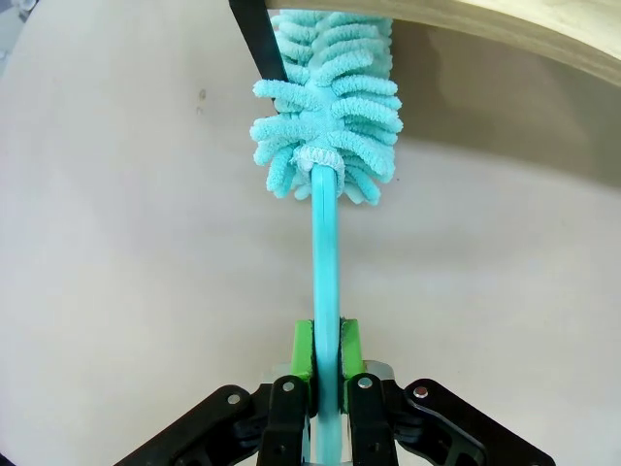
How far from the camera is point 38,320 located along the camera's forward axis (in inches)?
9.84

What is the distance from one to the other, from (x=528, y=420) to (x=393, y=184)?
0.701ft

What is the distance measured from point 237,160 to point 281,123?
0.399ft

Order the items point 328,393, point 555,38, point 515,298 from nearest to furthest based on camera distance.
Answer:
point 555,38 → point 328,393 → point 515,298

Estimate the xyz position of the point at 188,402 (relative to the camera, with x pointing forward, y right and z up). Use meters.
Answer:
(0.235, -0.095, -0.123)

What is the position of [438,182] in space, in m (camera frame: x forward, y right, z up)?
(0.231, 0.085, 0.039)

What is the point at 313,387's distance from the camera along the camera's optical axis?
0.122 m

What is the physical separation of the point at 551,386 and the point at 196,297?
0.281 meters

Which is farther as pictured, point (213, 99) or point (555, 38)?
point (213, 99)

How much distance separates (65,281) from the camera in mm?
249

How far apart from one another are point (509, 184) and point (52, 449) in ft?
1.608

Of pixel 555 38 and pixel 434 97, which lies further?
pixel 434 97

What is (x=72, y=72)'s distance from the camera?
0.261 metres

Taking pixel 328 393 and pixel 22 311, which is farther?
pixel 22 311

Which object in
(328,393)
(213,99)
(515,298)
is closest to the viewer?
(328,393)

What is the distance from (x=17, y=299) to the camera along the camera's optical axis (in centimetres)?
25.3

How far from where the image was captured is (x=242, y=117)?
24.3 cm

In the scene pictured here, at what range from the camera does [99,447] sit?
240 millimetres

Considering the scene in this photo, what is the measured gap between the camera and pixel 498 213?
0.743ft

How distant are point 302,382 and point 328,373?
2.1cm

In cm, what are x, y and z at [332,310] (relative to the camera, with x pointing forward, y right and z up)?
(12.6, 0.6, -2.6)

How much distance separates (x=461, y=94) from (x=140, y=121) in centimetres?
25.2

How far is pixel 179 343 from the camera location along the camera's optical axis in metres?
0.238
